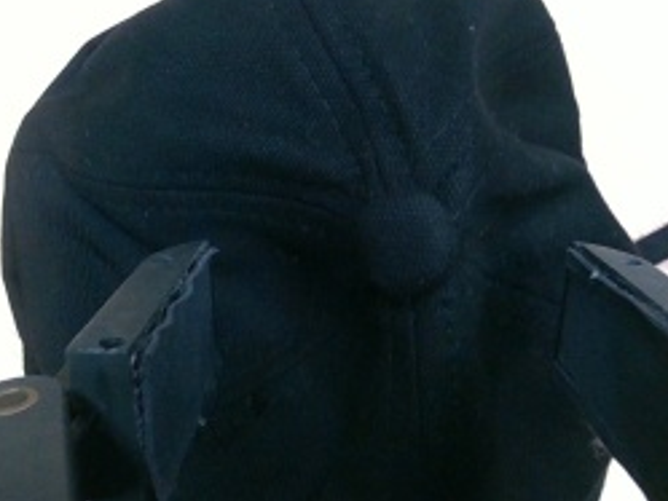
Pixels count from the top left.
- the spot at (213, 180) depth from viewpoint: 9.8 cm.
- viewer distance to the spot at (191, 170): 9.8 cm.
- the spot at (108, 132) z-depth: 10.6 cm.
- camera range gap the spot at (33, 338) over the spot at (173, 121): 3.1 cm.
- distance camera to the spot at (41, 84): 18.9 cm.
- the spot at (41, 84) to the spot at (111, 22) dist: 3.1 cm.
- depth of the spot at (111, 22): 19.4 cm.
